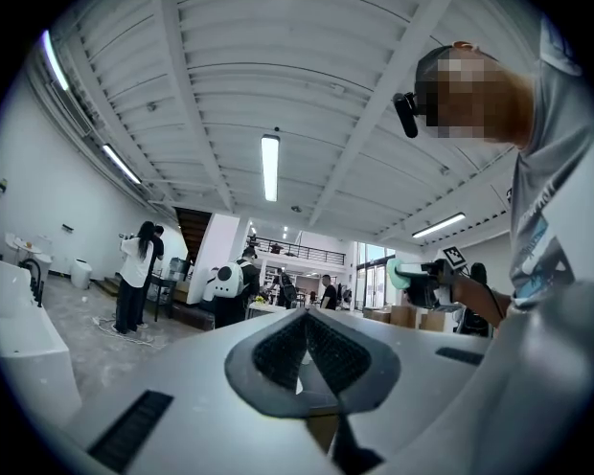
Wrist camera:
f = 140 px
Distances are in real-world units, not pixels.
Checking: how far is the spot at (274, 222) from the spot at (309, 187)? roughly 1.3 metres
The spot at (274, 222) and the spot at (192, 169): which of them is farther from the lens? the spot at (274, 222)
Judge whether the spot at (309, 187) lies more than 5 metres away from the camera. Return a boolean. false
